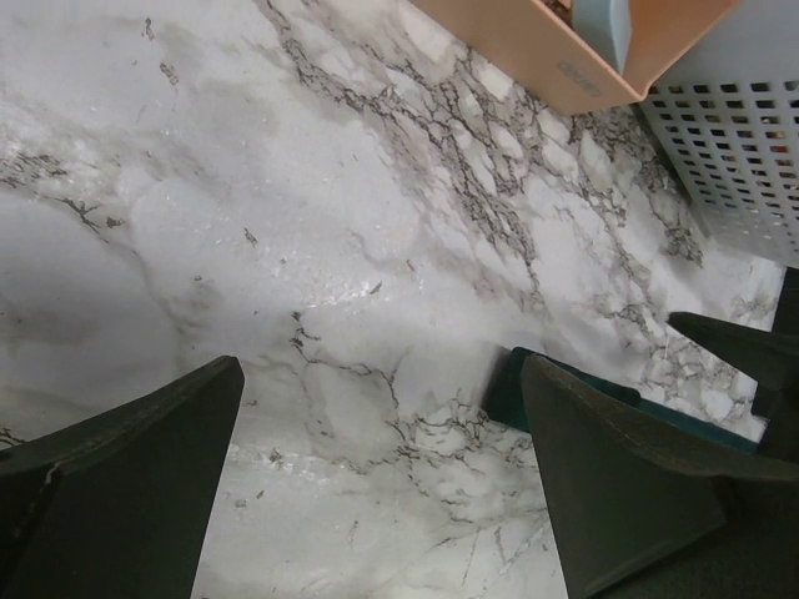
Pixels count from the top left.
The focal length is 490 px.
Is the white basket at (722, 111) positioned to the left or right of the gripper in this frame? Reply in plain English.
Pretty sure it's right.
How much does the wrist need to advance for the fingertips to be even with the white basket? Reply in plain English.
Approx. 15.2 centimeters.
